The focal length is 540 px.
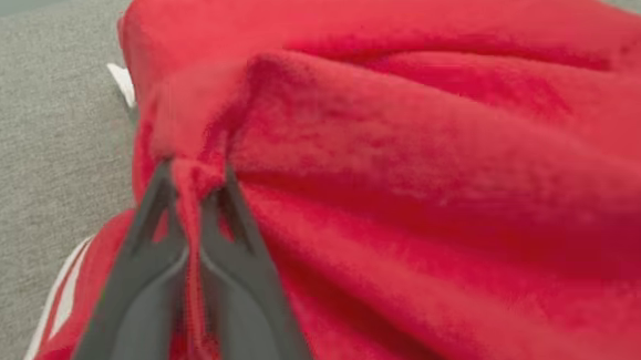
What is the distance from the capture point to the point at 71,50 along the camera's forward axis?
8.34 inches

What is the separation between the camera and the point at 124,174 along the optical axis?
172mm

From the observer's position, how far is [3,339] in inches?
5.21

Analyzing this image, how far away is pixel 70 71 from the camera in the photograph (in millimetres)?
203

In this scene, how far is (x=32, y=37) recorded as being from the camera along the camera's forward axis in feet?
0.712

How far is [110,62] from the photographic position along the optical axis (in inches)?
8.17

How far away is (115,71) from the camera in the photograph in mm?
201
